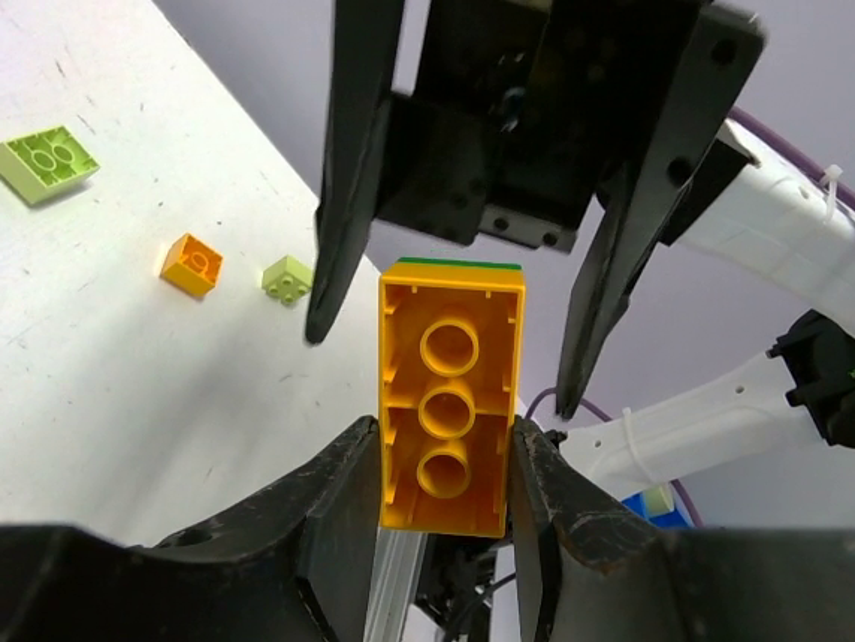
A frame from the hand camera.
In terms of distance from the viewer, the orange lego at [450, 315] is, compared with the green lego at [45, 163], closer.
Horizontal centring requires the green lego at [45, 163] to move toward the right.
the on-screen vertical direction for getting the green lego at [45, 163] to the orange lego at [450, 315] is down
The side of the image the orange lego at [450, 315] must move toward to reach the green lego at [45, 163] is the left.
